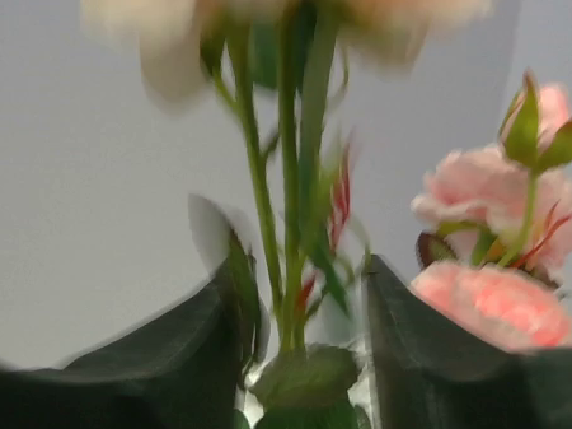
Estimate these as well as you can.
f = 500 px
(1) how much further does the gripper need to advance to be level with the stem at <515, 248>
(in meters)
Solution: about 0.037 meters
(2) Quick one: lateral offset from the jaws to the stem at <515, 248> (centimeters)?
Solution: 8.5 centimeters to the right
